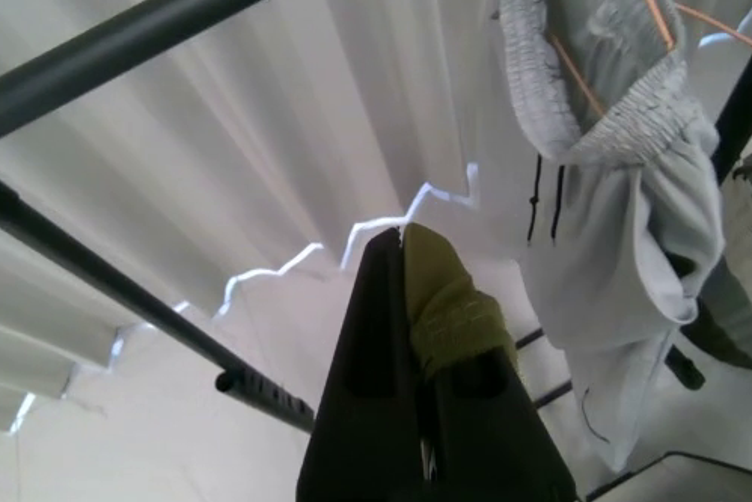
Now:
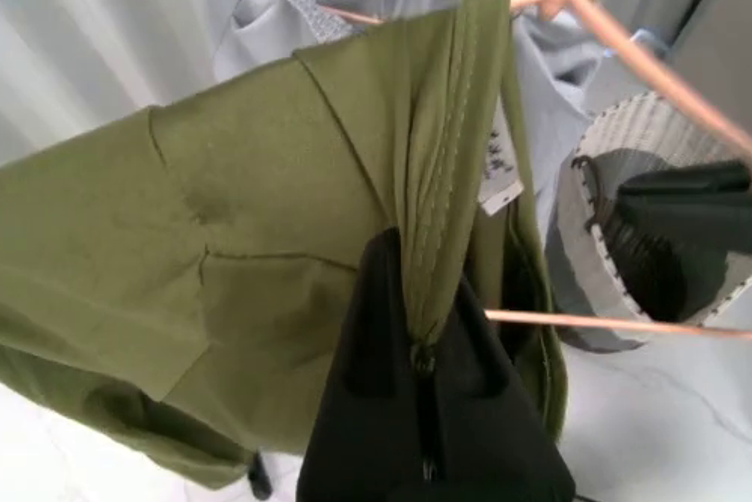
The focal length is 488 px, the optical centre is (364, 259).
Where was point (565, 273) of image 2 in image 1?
[732, 292]
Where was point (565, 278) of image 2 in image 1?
[732, 297]
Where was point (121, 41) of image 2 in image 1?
[234, 97]
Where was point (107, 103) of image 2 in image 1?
[221, 157]
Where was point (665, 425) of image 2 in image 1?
out of view
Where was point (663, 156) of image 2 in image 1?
out of view
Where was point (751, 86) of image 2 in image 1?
out of view
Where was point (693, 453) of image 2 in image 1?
out of view
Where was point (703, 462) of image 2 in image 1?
out of view
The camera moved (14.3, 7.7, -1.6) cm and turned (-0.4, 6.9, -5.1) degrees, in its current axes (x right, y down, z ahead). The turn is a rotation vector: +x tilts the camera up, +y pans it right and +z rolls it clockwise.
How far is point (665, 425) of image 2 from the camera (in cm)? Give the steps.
Same point in image 1: out of view, so can't triangulate
Depth by eye ≈ 109.6 cm
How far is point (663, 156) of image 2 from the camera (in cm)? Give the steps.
Same point in image 1: out of view, so can't triangulate
Depth by eye ≈ 108.6 cm
